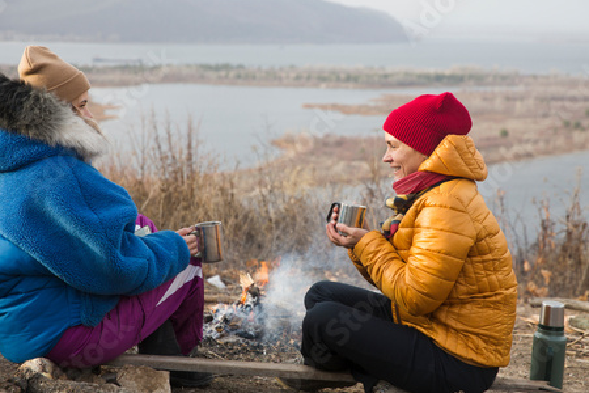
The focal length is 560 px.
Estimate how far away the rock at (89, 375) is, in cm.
252.9
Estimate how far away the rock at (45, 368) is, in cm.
228.9
